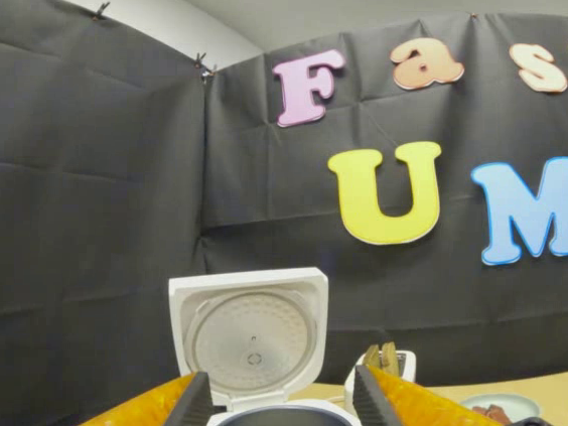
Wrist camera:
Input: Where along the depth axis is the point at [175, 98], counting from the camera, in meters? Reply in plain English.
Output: The camera sees the point at [175, 98] at a depth of 1.231 m.
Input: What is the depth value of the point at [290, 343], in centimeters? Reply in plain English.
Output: Measured from the camera, the point at [290, 343] is 49.1 cm away.
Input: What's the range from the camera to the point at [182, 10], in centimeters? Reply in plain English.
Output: The point at [182, 10] is at a depth of 217.2 cm.
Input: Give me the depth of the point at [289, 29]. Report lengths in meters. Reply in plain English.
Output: From where the picture was taken, the point at [289, 29] is about 2.692 m away.
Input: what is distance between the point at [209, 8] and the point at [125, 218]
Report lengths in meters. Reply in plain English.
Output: The point at [209, 8] and the point at [125, 218] are 2.657 m apart.
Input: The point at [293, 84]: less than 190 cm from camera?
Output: Yes
